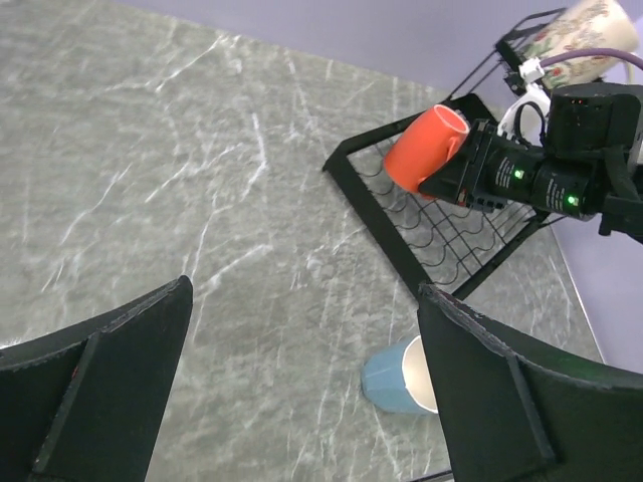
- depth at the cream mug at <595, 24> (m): 0.51
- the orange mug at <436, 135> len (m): 0.12
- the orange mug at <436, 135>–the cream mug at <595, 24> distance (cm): 26
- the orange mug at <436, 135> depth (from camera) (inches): 19
